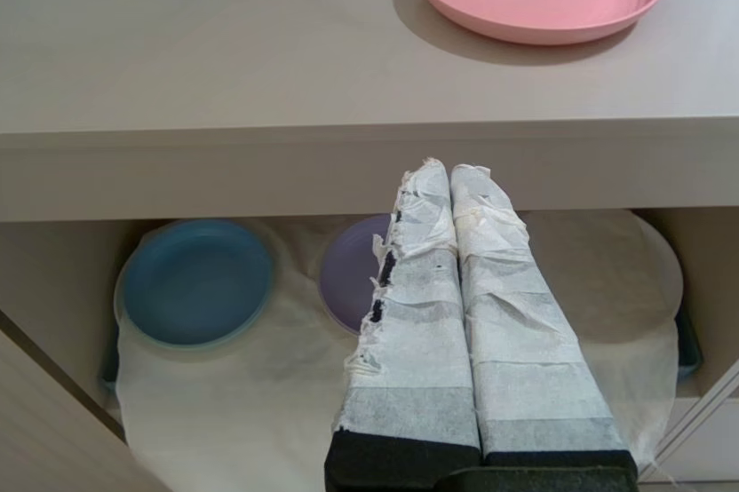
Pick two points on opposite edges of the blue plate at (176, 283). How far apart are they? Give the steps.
Real size ~ 19.4 cm
Edge pixels: (121, 283), (273, 283)
Apparent size = 273 - 121 = 152 px
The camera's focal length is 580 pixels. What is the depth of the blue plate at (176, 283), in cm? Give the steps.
Distance = focal length * real size / apparent size = 580 * 19.4 / 152 = 74.0 cm
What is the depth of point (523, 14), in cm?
44.3
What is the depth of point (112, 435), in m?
0.73
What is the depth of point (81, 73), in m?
0.41
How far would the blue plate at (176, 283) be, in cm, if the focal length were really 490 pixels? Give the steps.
Distance = focal length * real size / apparent size = 490 * 19.4 / 152 = 62.5 cm
